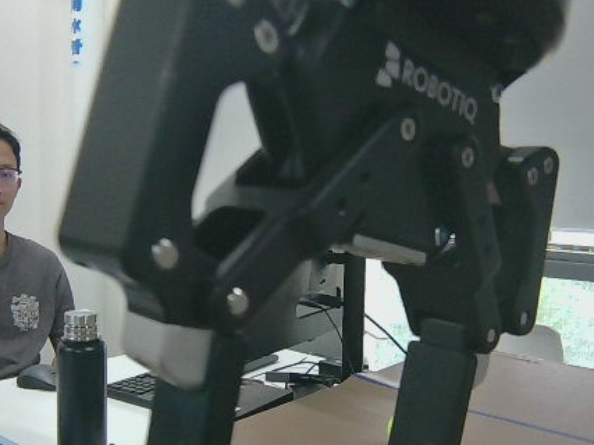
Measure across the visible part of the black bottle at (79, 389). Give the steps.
Actual size ~ 6.6 cm
Edges: (57, 389), (105, 389)
Size in the image = 105 - 57 = 48 px
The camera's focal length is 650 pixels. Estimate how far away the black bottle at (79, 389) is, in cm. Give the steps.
Distance = focal length * actual size / size in the image = 650 * 6.6 / 48 = 89.4 cm
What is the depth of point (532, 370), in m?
1.162
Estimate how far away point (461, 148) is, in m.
0.155
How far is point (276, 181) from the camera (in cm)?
13.8
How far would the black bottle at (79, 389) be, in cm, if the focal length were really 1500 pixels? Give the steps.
Distance = focal length * actual size / size in the image = 1500 * 6.6 / 48 = 206.2 cm
